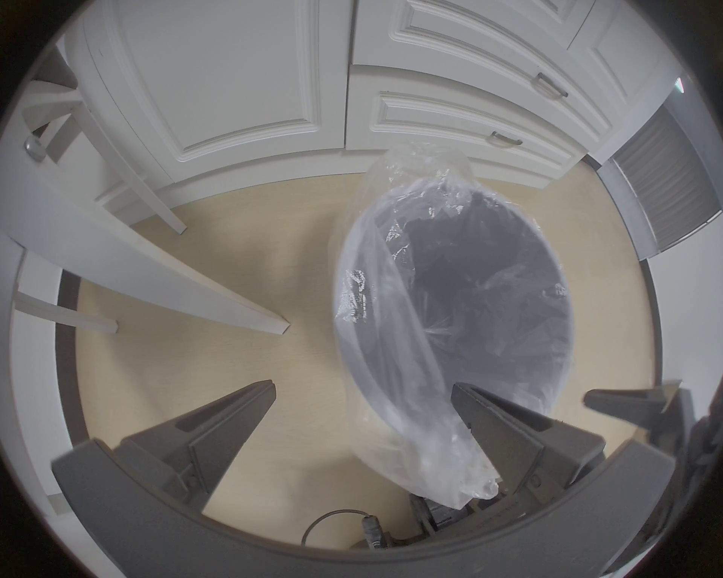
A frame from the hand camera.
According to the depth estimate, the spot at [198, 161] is 11 in from the camera.
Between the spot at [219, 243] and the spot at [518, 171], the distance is 34 in.
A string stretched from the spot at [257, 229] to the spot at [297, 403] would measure 14 in.
